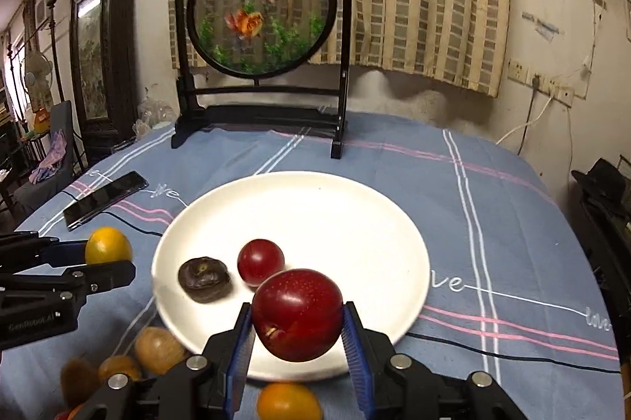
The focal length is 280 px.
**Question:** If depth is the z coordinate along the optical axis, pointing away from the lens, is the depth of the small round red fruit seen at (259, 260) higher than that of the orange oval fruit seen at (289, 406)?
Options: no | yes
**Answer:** yes

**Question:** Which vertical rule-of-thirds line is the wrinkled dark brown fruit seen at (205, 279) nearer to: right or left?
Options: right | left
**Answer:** left

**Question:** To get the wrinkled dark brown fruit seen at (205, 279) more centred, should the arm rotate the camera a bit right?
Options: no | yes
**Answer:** no

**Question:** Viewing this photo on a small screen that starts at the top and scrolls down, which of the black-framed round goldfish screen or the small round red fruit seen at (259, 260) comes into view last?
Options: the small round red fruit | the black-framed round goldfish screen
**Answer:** the small round red fruit

